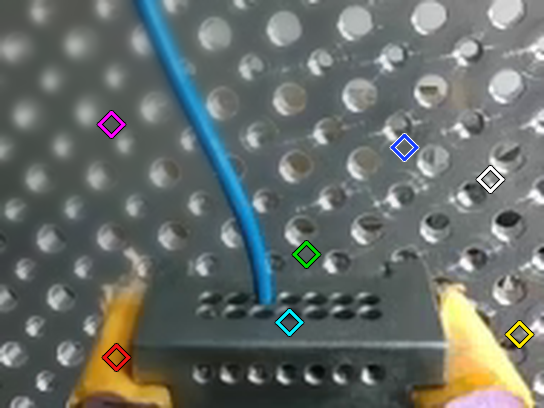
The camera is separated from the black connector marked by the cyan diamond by 4.7 in.
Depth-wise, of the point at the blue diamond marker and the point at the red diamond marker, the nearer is the point at the red diamond marker.
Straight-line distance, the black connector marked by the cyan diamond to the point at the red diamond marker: 1.0 in.
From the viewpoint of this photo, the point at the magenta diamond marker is 10.2 in away.
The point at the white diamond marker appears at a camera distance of 9.7 in.
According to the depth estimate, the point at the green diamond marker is 10.3 in from the camera.
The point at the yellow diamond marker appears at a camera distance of 10.1 in.
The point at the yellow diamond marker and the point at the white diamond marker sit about 1.9 in from each other.
